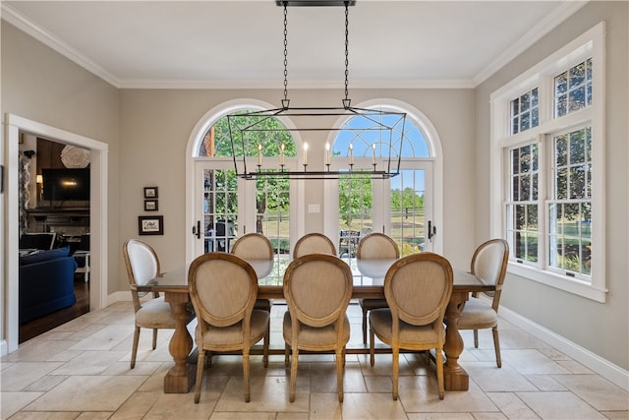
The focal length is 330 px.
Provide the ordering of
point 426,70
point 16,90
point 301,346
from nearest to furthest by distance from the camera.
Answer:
point 301,346
point 16,90
point 426,70

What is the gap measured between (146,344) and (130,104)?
319cm

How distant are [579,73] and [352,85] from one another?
2.42 metres

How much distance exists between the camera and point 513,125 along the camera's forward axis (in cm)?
386

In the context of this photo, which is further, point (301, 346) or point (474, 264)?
point (474, 264)

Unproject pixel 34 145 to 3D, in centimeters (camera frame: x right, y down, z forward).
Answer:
(-583, -135, 680)

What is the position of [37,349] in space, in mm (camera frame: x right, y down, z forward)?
(-2461, 1241, 2904)

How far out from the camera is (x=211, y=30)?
3.17 metres

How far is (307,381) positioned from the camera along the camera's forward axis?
7.74ft

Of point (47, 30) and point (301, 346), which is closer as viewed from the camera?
point (301, 346)

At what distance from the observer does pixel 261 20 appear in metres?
3.00

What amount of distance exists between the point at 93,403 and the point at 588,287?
3.65 meters

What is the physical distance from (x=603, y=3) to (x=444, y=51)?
139 centimetres

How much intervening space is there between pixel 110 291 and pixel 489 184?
5.05 metres

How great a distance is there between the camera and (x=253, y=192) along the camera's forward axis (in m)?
4.54

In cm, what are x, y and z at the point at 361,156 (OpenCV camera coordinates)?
(65, -73, 452)

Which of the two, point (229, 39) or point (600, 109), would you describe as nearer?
point (600, 109)

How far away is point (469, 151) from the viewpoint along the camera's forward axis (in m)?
4.47

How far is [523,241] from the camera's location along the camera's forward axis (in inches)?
143

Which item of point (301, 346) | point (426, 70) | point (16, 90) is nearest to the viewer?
point (301, 346)

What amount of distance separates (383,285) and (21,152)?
8.03 metres

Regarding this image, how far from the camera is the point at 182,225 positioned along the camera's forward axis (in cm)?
446

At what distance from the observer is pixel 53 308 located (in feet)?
13.1
